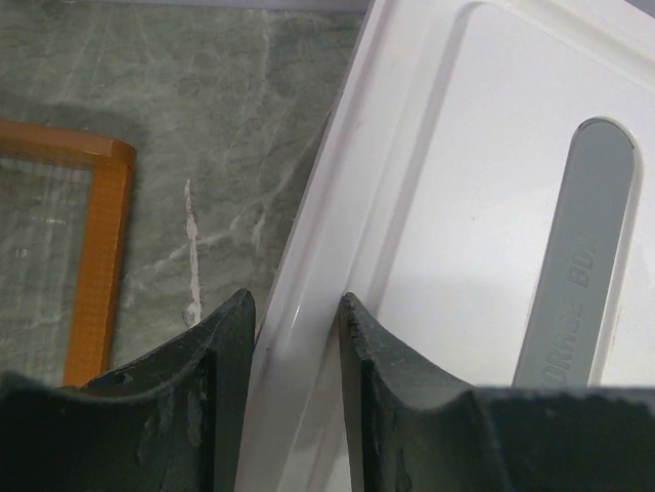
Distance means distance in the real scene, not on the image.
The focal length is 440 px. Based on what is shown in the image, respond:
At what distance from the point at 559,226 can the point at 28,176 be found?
28.0 centimetres

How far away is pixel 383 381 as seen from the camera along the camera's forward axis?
7.7 cm

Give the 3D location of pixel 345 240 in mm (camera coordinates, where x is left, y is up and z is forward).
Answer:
(-6, 2, 143)

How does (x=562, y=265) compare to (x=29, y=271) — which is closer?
(x=562, y=265)

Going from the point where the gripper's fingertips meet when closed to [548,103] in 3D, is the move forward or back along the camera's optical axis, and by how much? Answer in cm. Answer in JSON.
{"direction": "forward", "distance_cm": 1.9}

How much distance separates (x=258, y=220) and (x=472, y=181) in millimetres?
163

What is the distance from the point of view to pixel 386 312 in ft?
0.48

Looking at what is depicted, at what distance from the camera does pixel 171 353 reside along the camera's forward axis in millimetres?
90

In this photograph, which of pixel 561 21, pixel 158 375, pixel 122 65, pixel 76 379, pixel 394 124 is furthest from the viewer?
pixel 122 65

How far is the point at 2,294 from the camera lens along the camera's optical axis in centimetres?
24.6

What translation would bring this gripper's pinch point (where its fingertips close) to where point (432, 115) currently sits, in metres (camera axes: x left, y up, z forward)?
(-0.046, 0.063, 0.004)

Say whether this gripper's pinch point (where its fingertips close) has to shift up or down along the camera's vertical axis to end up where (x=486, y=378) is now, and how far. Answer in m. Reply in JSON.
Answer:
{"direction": "down", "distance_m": 0.028}

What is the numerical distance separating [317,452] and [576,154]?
143mm

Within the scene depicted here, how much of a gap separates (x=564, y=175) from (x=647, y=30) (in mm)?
80

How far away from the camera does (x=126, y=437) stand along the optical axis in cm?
5.0

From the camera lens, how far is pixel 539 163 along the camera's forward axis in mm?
165

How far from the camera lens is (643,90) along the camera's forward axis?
18.2 cm

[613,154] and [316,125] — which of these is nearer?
[613,154]

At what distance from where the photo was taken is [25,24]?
0.26 metres

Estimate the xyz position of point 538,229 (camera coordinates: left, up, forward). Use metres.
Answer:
(-0.077, 0.006, 0.163)

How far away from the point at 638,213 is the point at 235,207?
0.698 ft

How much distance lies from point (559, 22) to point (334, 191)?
11.4 cm

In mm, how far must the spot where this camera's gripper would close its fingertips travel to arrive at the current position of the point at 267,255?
143

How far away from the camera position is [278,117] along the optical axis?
0.30 meters

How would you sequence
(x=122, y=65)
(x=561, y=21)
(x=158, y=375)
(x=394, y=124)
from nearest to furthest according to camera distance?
1. (x=158, y=375)
2. (x=394, y=124)
3. (x=561, y=21)
4. (x=122, y=65)

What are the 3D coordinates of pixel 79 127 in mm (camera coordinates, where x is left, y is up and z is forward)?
(152, 72, 265)

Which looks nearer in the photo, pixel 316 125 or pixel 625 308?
pixel 625 308
